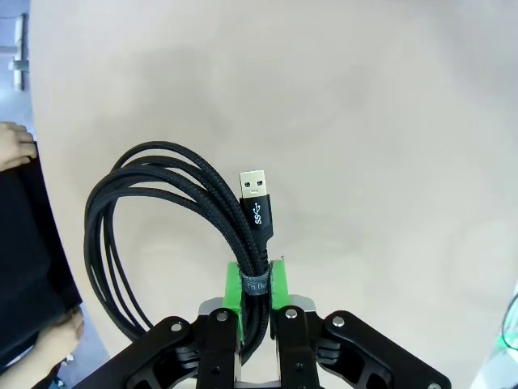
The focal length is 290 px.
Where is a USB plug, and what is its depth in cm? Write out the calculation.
Position in the image: (255, 199)
Opposite edges: (249, 172), (266, 247)
Size in pixels = √((266 − 249)² + (247 − 172)²) = 77 px
Physical size ≈ 3.6 cm
Depth = focal length × physical size / size in pixels = 290 × 3.6 / 77 = 13.6 cm
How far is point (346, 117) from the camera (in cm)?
24.1
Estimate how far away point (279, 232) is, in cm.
28.0
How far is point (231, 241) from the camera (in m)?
0.130
